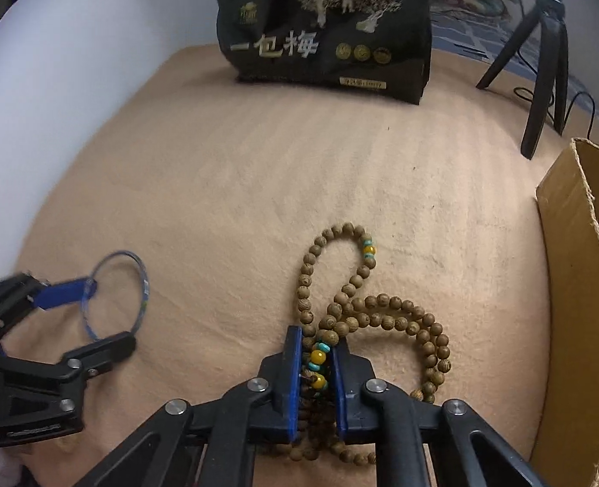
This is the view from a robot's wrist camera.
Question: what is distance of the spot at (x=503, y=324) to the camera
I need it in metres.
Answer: 0.106

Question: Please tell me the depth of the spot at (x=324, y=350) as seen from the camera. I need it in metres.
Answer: 0.105

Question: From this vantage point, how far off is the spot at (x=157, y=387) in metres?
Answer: 0.122

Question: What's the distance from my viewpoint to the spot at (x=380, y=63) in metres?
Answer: 0.193

